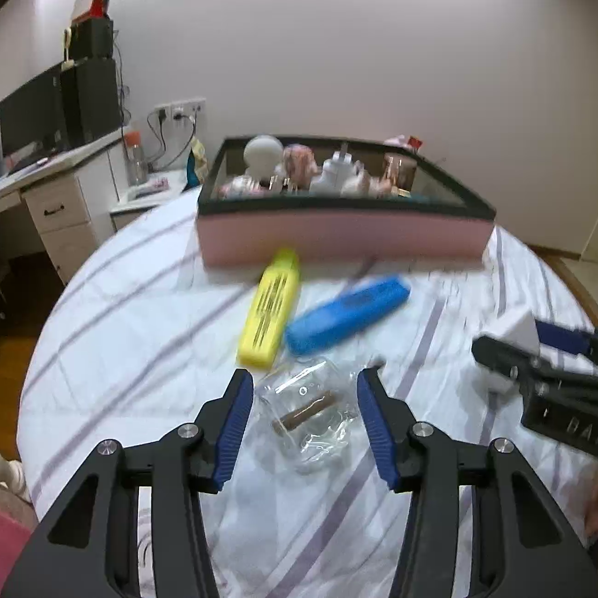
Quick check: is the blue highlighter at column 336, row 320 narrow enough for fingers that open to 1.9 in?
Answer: Yes.
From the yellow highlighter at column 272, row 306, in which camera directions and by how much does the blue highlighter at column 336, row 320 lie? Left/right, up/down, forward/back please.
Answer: 1.5 in right / 0.3 in down / 0.3 in back.
